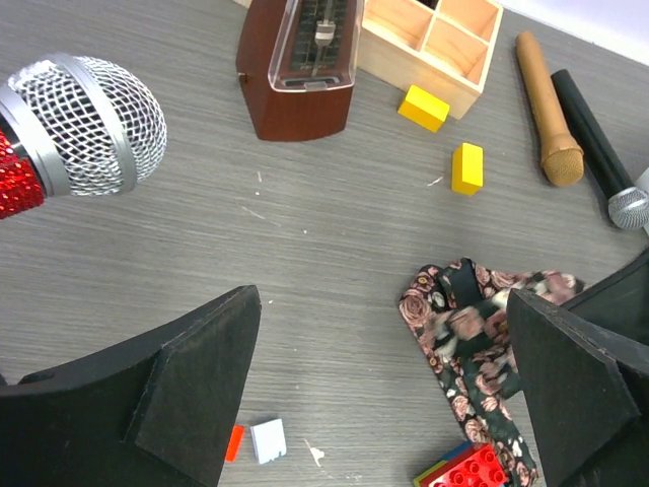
Turn this picture through a full turn: is the red microphone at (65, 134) then on the left or right of it?
Answer:
Left
If the camera had to dodge the red microphone, which way should it dodge, left or right?
Answer:
Right
Imagine arms parked at each side of the frame. Which arm, right or left, would need to stretch more to reach the fabric at (456, 296)?
Answer:
Left
Would tapping the fabric at (456, 296) from the left move it closer to the middle of the image?
Answer:
No
